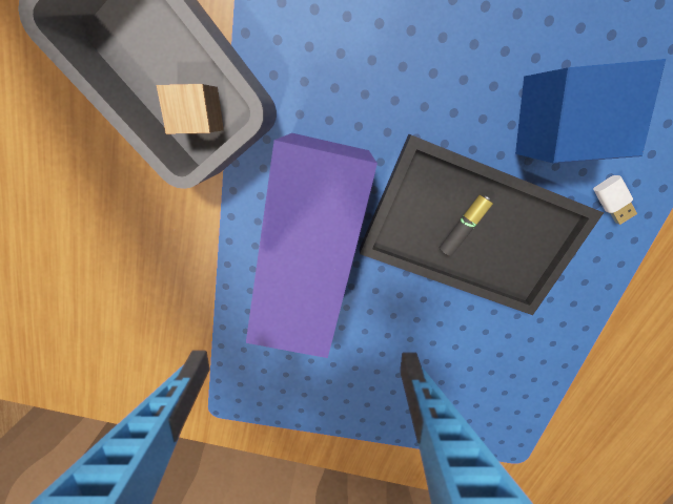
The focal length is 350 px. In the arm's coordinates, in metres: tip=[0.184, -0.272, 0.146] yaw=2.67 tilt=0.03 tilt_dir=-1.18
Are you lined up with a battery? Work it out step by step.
Battery: pixel (466, 225)
Where the gripper would land: (316, 287)
Offset right in the picture ~ 0.095 m
Offset up in the picture ~ 0.024 m
Picture right, in the arm's axes = (cos(yaw), sin(yaw)) = (cos(2.67), sin(2.67)) = (-0.891, 0.454)
Picture up, in the arm's axes = (-sin(yaw), cos(yaw)) = (-0.454, -0.891)
Move = offset right * picture right + offset up * picture up = 0.095 * (-0.891, 0.454) + 0.024 * (-0.454, -0.891) = (-0.096, 0.022) m
New position = tip + move = (0.184, -0.272) + (-0.096, 0.022) = (0.088, -0.250) m
Length of the move = sqrt((-0.096)**2 + 0.022**2) = 0.098 m
Lined up (within 0.02 m)? 0.098 >= 0.02, so no
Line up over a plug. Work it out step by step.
Plug: pixel (615, 198)
Where the gripper would land: (316, 287)
Offset right in the picture ~ 0.190 m
Offset up in the picture ~ 0.042 m
Picture right, in the arm's axes = (cos(yaw), sin(yaw)) = (cos(2.67), sin(2.67)) = (-0.891, 0.454)
Picture up, in the arm's axes = (-sin(yaw), cos(yaw)) = (-0.454, -0.891)
Move = offset right * picture right + offset up * picture up = 0.190 * (-0.891, 0.454) + 0.042 * (-0.454, -0.891) = (-0.188, 0.049) m
New position = tip + move = (0.184, -0.272) + (-0.188, 0.049) = (-0.004, -0.223) m
Length of the move = sqrt((-0.188)**2 + 0.049**2) = 0.194 m
Lined up before the move (within 0.02 m)? 0.194 >= 0.02, so no
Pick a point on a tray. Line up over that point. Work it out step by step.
Tray: pixel (498, 243)
Where the gripper would land: (316, 287)
Offset right in the picture ~ 0.124 m
Offset up in the picture ~ 0.008 m
Picture right, in the arm's axes = (cos(yaw), sin(yaw)) = (cos(2.67), sin(2.67)) = (-0.891, 0.454)
Picture up, in the arm's axes = (-sin(yaw), cos(yaw)) = (-0.454, -0.891)
Move = offset right * picture right + offset up * picture up = 0.124 * (-0.891, 0.454) + 0.008 * (-0.454, -0.891) = (-0.114, 0.049) m
New position = tip + move = (0.184, -0.272) + (-0.114, 0.049) = (0.070, -0.223) m
Length of the move = sqrt((-0.114)**2 + 0.049**2) = 0.124 m
Lined up before the move (within 0.02 m)? 0.124 >= 0.02, so no
